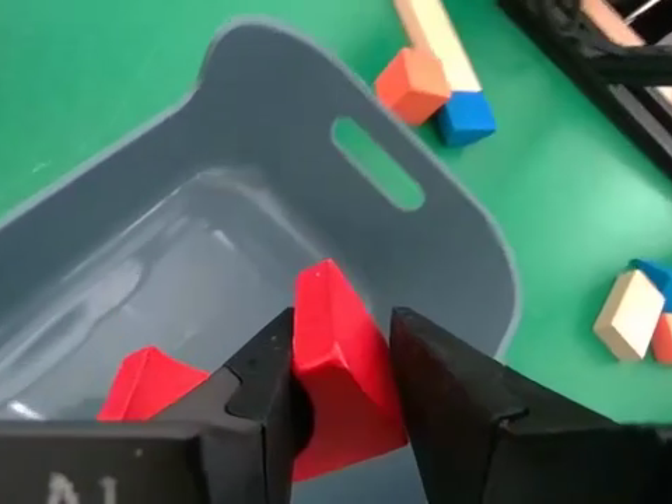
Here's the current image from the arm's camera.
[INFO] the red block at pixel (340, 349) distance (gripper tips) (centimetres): 3.0
